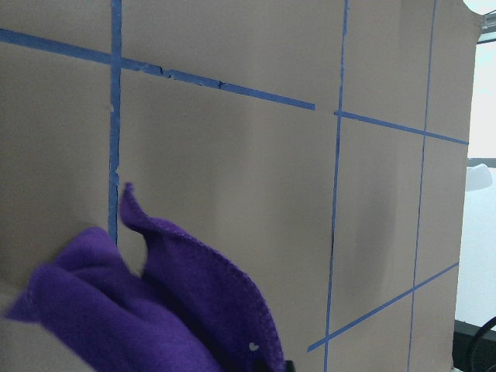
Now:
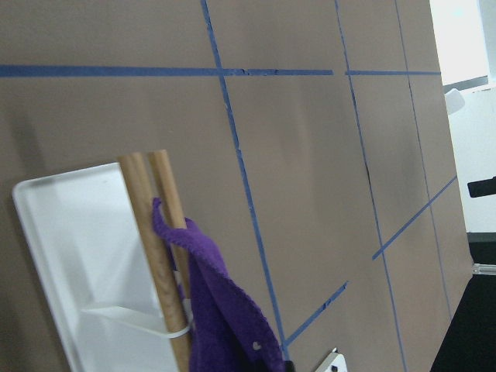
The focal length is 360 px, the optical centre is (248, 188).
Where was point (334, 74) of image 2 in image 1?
[316, 109]
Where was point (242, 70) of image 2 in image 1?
[160, 69]
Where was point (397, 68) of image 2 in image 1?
[411, 125]
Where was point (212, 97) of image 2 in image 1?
[88, 91]
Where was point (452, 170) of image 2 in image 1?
[454, 254]
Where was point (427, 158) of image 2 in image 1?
[424, 236]
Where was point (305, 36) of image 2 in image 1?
[284, 53]
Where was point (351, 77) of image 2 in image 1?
[341, 119]
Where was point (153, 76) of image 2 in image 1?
out of view
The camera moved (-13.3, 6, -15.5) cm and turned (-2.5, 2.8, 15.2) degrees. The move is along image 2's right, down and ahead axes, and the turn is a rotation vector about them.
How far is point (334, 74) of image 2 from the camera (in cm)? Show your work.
In image 1: (316, 109)
Lens distortion: small
Without the rotation = (316, 109) rotated by (2.5, -2.8, -15.2) degrees = (274, 80)
Disparity in x = 274 - 334 = -60 px
Pixels from centre = 274 - 248 = 26 px
Depth = (focal length * move right - pixels from centre * move ahead) / disparity = (360 * (-13.3) - 26 * (-15.5)) / (-60) = (-4788 - (-403)) / (-60) = -4385 / (-60) = 73.1 cm
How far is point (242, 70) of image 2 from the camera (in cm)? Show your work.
In image 1: (160, 69)
Lens distortion: small
Without the rotation = (160, 69) rotated by (2.5, -2.8, -15.2) degrees = (109, 80)
Disparity in x = 109 - 242 = -133 px
Pixels from centre = 109 - 248 = -139 px
Depth = (focal length * move right - pixels from centre * move ahead) / disparity = (360 * (-13.3) - (-139) * (-15.5)) / (-133) = (-4788 - 2154.5) / (-133) = -6942.5 / (-133) = 52.2 cm
